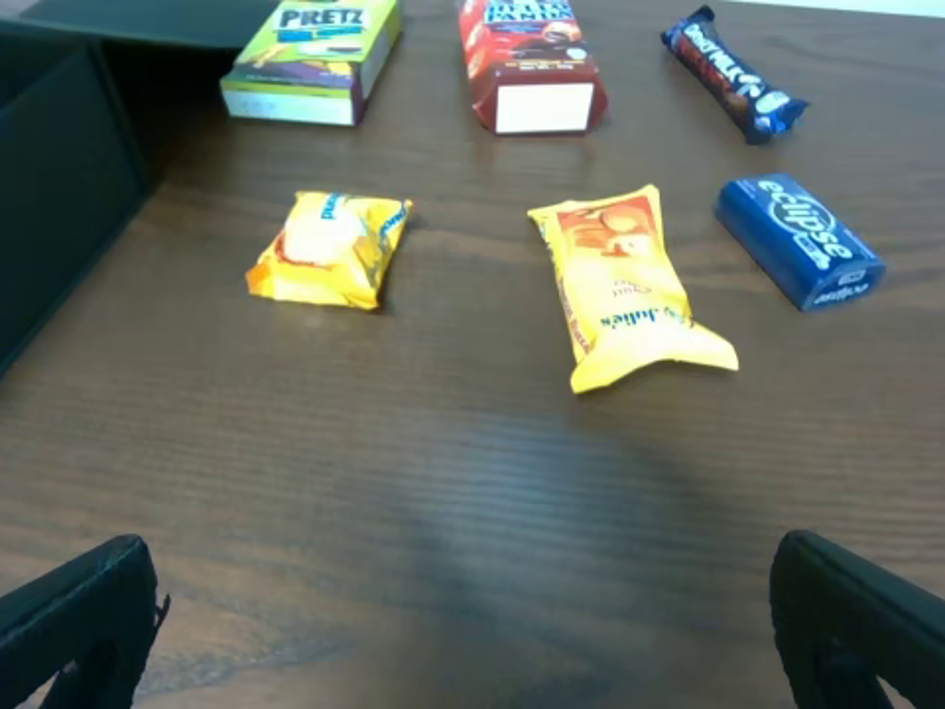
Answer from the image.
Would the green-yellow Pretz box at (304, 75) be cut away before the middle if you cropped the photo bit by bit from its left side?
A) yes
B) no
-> A) yes
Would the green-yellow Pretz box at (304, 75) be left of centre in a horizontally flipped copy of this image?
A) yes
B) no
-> B) no
